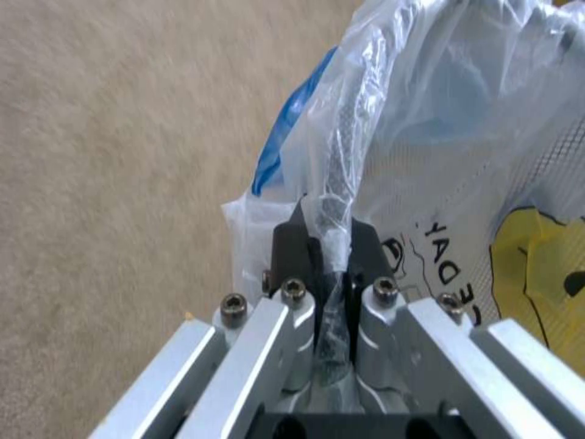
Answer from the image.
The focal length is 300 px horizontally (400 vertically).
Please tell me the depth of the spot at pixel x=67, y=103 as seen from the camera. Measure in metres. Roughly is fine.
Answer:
0.44 m
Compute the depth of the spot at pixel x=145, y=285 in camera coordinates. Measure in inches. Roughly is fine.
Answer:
16 in
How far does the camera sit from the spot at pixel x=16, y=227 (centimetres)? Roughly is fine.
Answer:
37 cm
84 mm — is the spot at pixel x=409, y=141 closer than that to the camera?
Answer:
no
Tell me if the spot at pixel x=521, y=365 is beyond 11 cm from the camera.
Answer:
no
